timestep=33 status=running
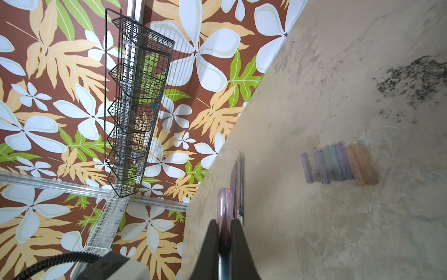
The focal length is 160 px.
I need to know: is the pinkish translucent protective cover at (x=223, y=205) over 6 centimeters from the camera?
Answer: yes
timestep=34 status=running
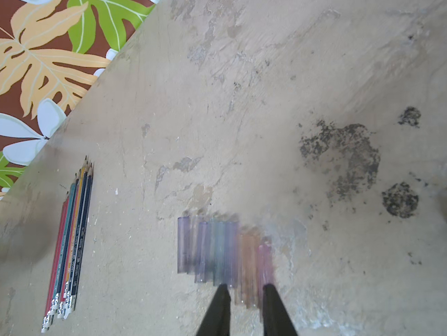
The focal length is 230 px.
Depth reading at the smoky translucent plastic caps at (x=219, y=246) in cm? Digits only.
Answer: 19.6
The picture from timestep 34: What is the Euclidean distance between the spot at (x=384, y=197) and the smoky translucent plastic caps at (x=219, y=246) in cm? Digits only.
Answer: 12.7
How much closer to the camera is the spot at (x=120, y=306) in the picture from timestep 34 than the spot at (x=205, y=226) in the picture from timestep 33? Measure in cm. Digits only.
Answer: 33.2
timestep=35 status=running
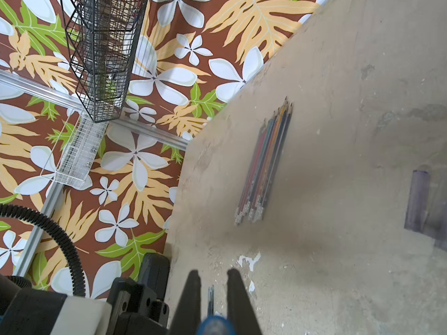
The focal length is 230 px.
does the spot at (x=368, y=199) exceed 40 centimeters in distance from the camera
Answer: no
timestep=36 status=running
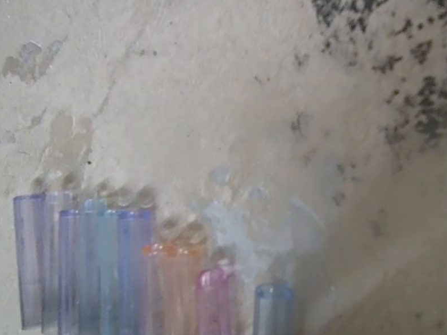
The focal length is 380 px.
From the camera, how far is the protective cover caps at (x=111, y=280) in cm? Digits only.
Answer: 13.2
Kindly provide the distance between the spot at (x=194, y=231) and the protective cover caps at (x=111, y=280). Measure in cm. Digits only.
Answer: 3.6
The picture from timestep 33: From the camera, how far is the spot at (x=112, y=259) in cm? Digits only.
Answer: 13.7
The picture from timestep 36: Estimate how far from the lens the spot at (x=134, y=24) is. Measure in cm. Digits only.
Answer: 13.4
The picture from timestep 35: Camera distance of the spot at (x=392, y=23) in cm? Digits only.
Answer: 26.7
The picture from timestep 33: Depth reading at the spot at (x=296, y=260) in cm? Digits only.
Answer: 23.8
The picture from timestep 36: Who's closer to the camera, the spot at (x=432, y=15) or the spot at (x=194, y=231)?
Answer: spot at (x=432, y=15)
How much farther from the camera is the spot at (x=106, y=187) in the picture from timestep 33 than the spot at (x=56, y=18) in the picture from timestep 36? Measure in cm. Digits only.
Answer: 69.6
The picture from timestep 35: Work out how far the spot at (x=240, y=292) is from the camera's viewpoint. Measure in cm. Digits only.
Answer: 8.3
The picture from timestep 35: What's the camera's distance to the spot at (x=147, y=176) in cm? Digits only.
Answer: 95.2
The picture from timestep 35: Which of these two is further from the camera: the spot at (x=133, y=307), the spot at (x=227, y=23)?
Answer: spot at (x=227, y=23)
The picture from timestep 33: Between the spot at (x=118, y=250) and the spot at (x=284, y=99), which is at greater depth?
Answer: spot at (x=118, y=250)
